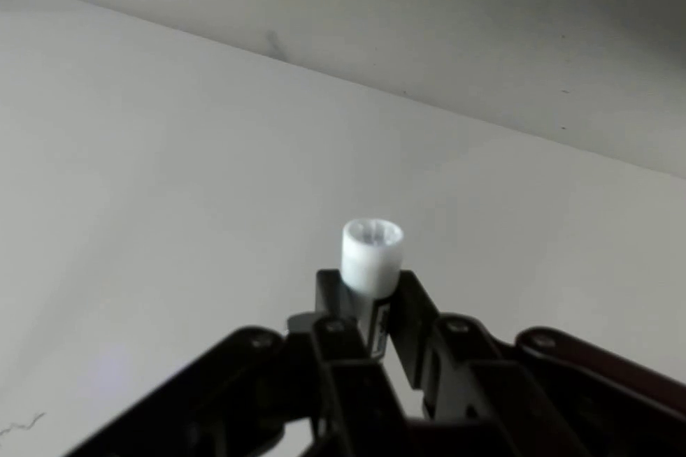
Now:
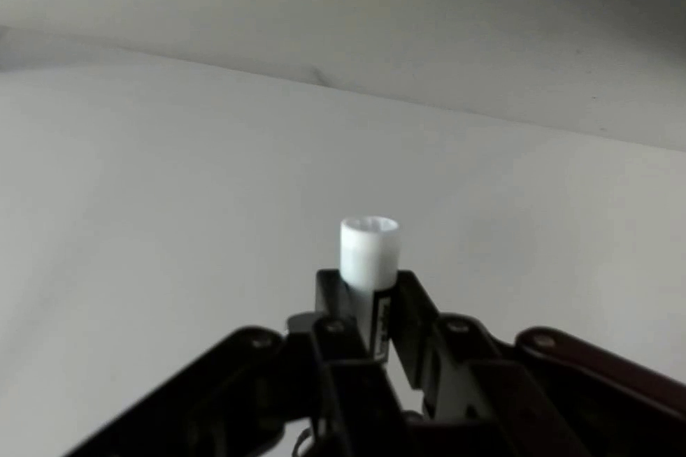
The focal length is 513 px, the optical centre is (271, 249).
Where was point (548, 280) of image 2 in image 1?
[448, 297]
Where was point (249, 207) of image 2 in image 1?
[155, 189]
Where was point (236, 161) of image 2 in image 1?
[154, 135]
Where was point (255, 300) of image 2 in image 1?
[133, 293]
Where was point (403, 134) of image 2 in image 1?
[340, 120]
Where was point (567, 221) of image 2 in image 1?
[487, 233]
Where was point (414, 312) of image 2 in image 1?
on the gripper
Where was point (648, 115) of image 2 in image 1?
[618, 118]
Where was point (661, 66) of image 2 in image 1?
[646, 64]
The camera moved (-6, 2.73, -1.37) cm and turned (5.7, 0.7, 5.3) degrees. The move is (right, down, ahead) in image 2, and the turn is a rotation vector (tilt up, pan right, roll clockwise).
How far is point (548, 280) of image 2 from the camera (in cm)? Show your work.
Same point in image 1: (448, 297)
Lens distortion: small
Corrected for the turn = (448, 297) rotated by (-5.7, -0.7, -5.3) degrees = (449, 332)
Disparity in x = 449 − 548 = -99 px
Pixels from centre = 449 − 271 = 178 px
Depth = (focal length × move right − pixels from centre × move ahead) / disparity = (513 × (-6) − 178 × (-1.37)) / (-99) = (-3078 − (-243.86)) / (-99) = -2834.14 / (-99) = 28.6 cm
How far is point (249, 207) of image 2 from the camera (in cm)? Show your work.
Same point in image 1: (155, 189)
Lens distortion: small
Corrected for the turn = (155, 189) rotated by (-5.7, -0.7, -5.3) degrees = (146, 251)
Disparity in x = 146 − 249 = -103 px
Pixels from centre = 146 − 271 = -125 px
Depth = (focal length × move right − pixels from centre × move ahead) / disparity = (513 × (-6) − (-125) × (-1.37)) / (-103) = (-3078 − 171.25) / (-103) = -3249.25 / (-103) = 31.5 cm
